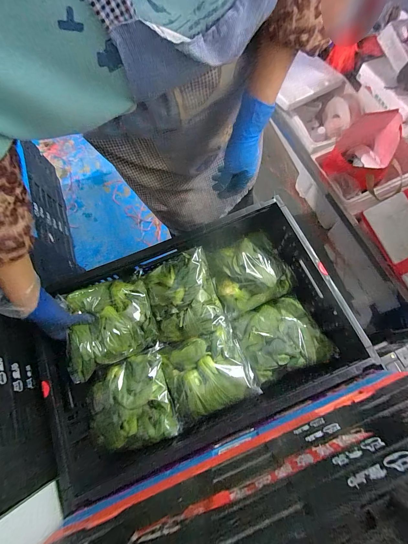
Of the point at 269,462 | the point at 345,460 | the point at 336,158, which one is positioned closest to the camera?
the point at 345,460

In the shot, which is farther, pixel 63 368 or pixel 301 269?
pixel 301 269

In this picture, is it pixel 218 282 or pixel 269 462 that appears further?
pixel 218 282

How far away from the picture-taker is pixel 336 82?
1.283 m

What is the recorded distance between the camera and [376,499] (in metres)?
0.184

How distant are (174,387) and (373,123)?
1.316 m

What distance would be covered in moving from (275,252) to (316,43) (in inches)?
15.99

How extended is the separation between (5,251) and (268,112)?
421mm

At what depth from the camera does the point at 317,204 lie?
1.197 meters

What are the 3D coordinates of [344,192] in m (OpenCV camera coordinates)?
(0.593, -0.336, 1.077)

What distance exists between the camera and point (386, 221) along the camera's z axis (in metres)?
0.930

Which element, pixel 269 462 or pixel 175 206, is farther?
pixel 175 206

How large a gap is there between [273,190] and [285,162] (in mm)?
155

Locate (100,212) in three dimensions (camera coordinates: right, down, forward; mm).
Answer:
(-541, -310, 1329)

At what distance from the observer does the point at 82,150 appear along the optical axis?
56.71 inches

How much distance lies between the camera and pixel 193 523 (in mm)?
239

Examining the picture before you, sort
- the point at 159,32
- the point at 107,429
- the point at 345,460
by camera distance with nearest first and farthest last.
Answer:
1. the point at 159,32
2. the point at 345,460
3. the point at 107,429

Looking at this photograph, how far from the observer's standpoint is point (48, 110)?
0.243 m

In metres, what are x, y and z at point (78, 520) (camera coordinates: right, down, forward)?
(-0.178, 0.352, 0.361)

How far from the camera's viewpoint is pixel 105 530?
0.998 feet

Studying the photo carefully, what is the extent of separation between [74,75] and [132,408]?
53.0cm

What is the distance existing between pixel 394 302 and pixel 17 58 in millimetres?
1140

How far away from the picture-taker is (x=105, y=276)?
581 mm
